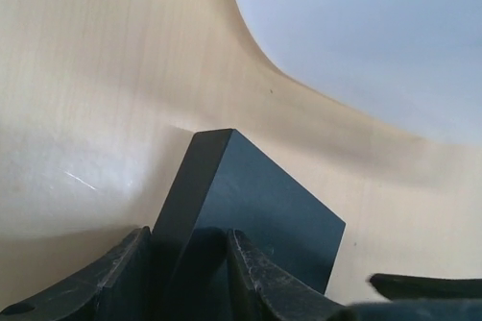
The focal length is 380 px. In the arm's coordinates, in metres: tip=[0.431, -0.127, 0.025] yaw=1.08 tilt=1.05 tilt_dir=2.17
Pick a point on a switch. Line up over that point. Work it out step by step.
Switch: pixel (248, 210)
Where the gripper would land: (187, 236)
Gap right in the image ≈ 0.022 m
Gap up in the image ≈ 0.010 m
Image right, in the arm's axes = (cos(yaw), sin(yaw)) = (cos(1.08), sin(1.08)) = (0.471, 0.882)
Image up, in the arm's axes = (-sin(yaw), cos(yaw)) = (-0.882, 0.471)
Move = gap right × image right + gap up × image up = 0.022 × (0.471, 0.882) + 0.010 × (-0.882, 0.471) = (0.002, 0.024) m
Goal = tip + move = (0.431, -0.127) + (0.002, 0.024) = (0.433, -0.103) m
Distance to move = √(0.002² + 0.024²) = 0.024 m
Lined up before the move (within 0.02 m)? 0.024 ≥ 0.02, so no
